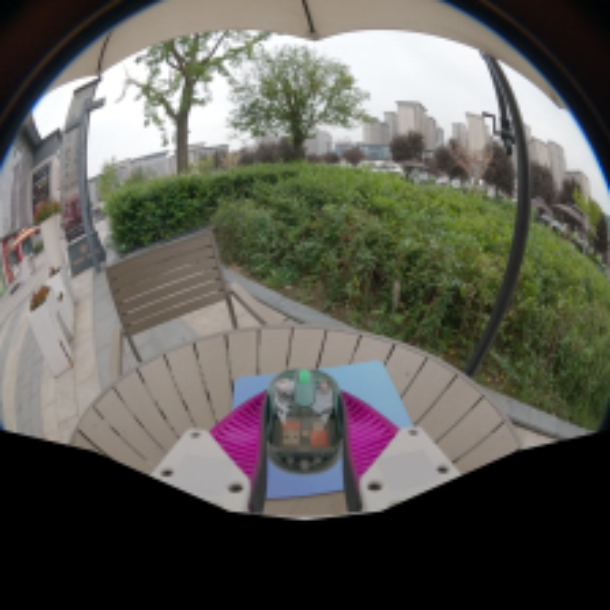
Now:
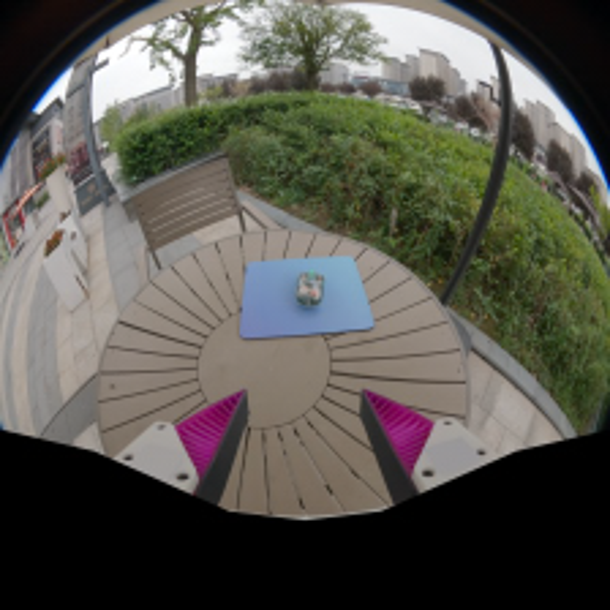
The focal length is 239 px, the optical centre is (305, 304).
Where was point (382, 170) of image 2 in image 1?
[380, 239]
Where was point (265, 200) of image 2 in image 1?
[257, 280]
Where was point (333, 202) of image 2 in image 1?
[329, 281]
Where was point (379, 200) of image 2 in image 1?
[379, 273]
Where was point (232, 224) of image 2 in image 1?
[220, 311]
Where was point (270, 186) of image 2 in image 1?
[262, 265]
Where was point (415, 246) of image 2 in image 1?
[422, 319]
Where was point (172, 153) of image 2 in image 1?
[162, 225]
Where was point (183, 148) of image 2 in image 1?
[173, 220]
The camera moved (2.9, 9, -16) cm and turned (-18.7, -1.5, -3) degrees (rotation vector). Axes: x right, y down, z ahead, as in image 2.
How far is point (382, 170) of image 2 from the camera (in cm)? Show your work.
In image 1: (380, 239)
Lens distortion: too large to triangulate
Estimated depth ≈ 155.6 cm
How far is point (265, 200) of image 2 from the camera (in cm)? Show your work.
In image 1: (257, 280)
Lens distortion: too large to triangulate
Estimated depth ≈ 227.7 cm
